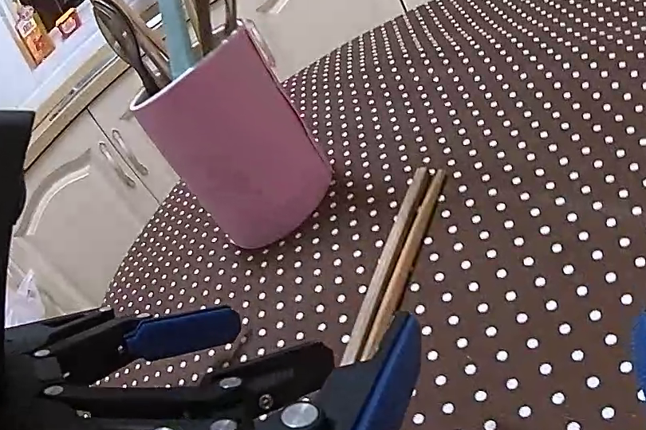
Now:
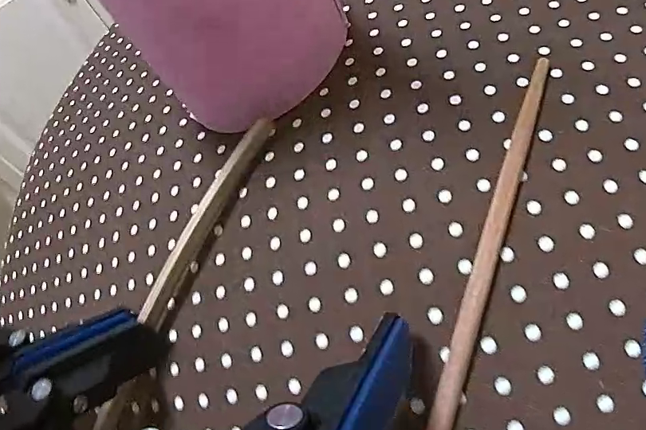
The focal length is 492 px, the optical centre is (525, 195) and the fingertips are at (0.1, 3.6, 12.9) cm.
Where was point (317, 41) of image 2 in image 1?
[306, 184]
